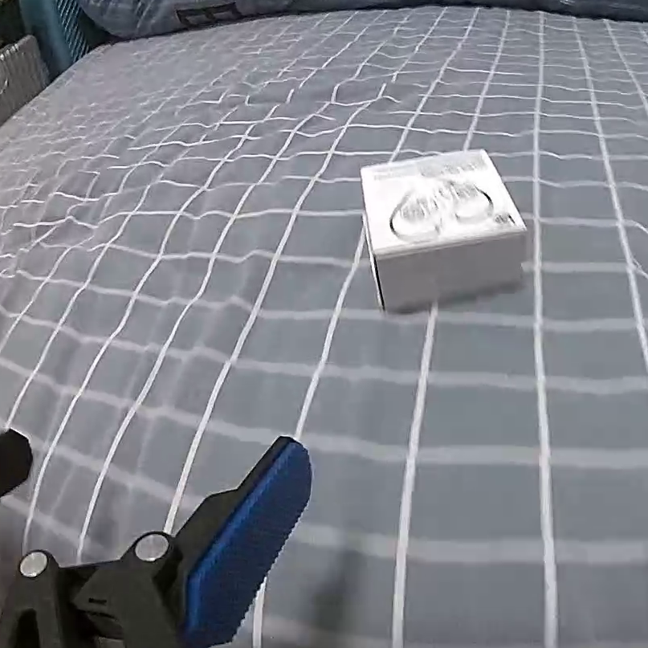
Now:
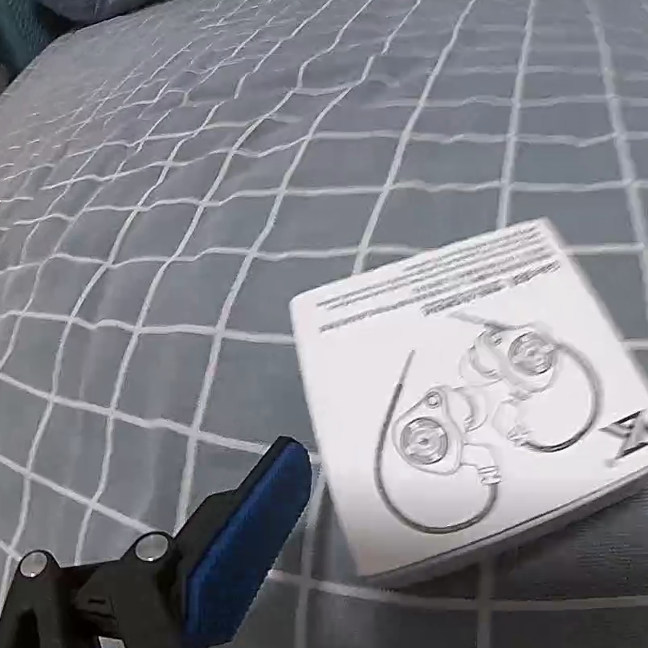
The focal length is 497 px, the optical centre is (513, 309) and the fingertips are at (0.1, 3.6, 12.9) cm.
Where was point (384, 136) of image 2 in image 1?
[393, 127]
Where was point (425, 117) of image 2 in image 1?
[419, 120]
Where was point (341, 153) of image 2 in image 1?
[367, 135]
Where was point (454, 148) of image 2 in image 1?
[436, 136]
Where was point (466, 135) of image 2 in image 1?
[443, 130]
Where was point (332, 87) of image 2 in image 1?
[357, 102]
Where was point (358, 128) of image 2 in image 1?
[377, 123]
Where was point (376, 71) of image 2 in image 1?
[388, 93]
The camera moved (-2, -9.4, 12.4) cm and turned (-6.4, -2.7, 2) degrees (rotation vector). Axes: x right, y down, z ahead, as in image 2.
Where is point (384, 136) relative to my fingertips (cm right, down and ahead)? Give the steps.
Same point in image 1: (393, 127)
Lens distortion: too large to triangulate
Depth ≈ 21.9 cm
Right of the camera ≈ -6.1 cm
Down from the camera ≈ -8.2 cm
Offset = (right, down, depth) − fingertips = (-6.1, -8.2, 21.9) − (0.1, 3.6, 12.9) = (-6.2, -11.8, 9.0) cm
Would closing now pinch that exact spot? no
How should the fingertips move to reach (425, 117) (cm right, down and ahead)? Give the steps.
Same point in image 1: (419, 120)
Lens distortion: too large to triangulate
Depth ≈ 22.9 cm
Right of the camera ≈ -4.4 cm
Down from the camera ≈ -9.4 cm
Offset = (right, down, depth) − fingertips = (-4.4, -9.4, 22.9) − (0.1, 3.6, 12.9) = (-4.5, -13.0, 10.0) cm
Would closing now pinch that exact spot? no
